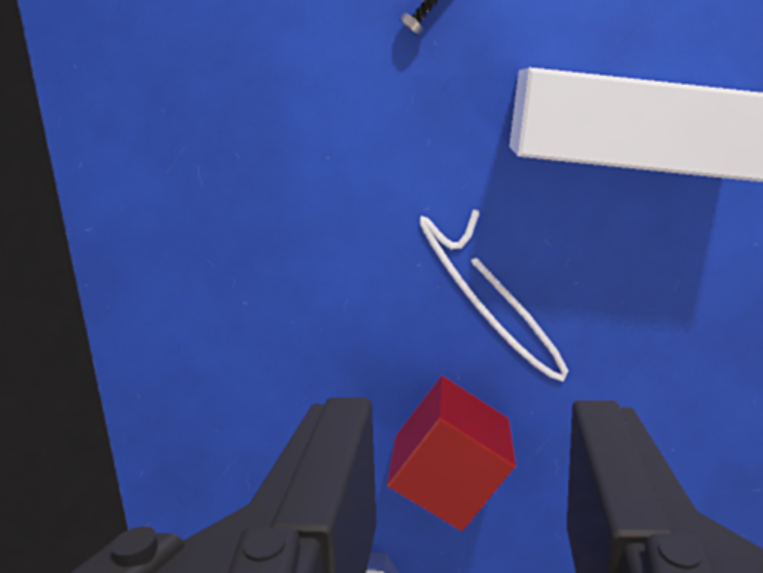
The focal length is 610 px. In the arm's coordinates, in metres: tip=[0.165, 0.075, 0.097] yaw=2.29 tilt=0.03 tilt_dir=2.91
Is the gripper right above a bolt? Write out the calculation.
Bolt: at (430, 0)
Where the gripper would land: (461, 223)
Error right in the picture ≈ -0.013 m
Error up in the picture ≈ 0.100 m
Picture right, in the arm's axes = (cos(yaw), sin(yaw)) = (cos(2.29), sin(2.29)) = (-0.659, 0.752)
Picture up, in the arm's axes = (-sin(yaw), cos(yaw)) = (-0.752, -0.659)
Move = error right × picture right + error up × picture up = -0.013 × (-0.659, 0.752) + 0.100 × (-0.752, -0.659) = (-0.067, -0.076) m
Goal = tip + move = (0.165, 0.075) + (-0.067, -0.076) = (0.098, -0.001) m
Distance to move = √((-0.067)² + (-0.076)²) = 0.101 m
Lined up (within 0.02 m)? 0.101 ≥ 0.02, so no
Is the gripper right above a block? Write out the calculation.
Block: at (646, 124)
Where the gripper would land: (461, 223)
Error right in the picture ≈ 0.073 m
Error up in the picture ≈ 0.049 m
Picture right, in the arm's axes = (cos(yaw), sin(yaw)) = (cos(2.29), sin(2.29)) = (-0.659, 0.752)
Picture up, in the arm's axes = (-sin(yaw), cos(yaw)) = (-0.752, -0.659)
Move = error right × picture right + error up × picture up = 0.073 × (-0.659, 0.752) + 0.049 × (-0.752, -0.659) = (-0.085, 0.023) m
Goal = tip + move = (0.165, 0.075) + (-0.085, 0.023) = (0.080, 0.098) m
Distance to move = √((-0.085)² + 0.023²) = 0.088 m
Lined up (within 0.02 m)? 0.088 ≥ 0.02, so no
